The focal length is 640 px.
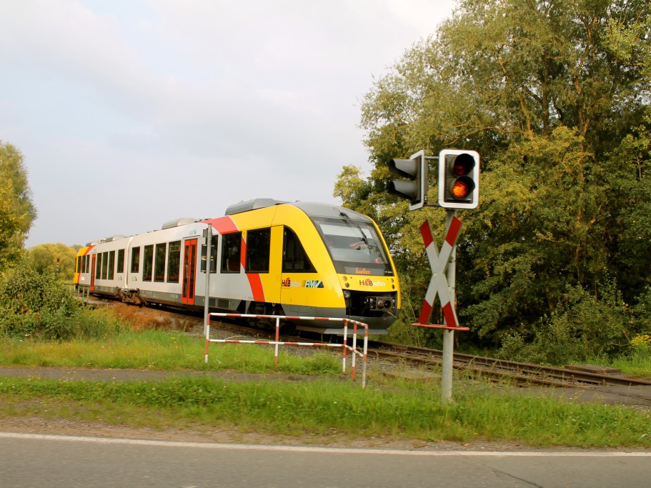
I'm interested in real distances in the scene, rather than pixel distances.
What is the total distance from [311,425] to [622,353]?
14247 millimetres

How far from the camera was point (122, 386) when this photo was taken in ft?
26.3

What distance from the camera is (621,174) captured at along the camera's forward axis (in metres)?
21.5

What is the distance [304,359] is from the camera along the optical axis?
37.3ft

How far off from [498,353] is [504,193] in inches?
211

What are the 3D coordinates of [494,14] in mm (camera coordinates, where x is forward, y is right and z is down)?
(24284, 6384, -8647)

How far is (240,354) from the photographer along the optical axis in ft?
37.8

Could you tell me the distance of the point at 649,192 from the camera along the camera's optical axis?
1970cm

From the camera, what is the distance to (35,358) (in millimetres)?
10752

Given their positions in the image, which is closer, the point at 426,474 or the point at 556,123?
the point at 426,474

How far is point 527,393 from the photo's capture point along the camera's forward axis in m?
8.52

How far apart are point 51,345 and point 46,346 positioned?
236 millimetres

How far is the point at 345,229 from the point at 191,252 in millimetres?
8242

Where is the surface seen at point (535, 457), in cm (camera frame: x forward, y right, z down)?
(591, 193, 196)

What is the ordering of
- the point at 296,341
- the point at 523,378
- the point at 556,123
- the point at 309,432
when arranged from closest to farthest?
the point at 309,432 < the point at 523,378 < the point at 296,341 < the point at 556,123

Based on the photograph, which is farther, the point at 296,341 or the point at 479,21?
the point at 479,21

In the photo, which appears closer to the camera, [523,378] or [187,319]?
[523,378]

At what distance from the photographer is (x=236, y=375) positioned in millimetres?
9668

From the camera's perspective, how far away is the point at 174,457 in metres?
5.51

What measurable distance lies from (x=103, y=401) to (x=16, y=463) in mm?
2383

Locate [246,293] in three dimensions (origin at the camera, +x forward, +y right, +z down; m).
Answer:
(18.21, -2.23, 1.40)

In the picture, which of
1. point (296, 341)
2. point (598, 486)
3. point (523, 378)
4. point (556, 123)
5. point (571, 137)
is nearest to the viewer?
point (598, 486)

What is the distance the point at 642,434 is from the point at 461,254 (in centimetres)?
2069
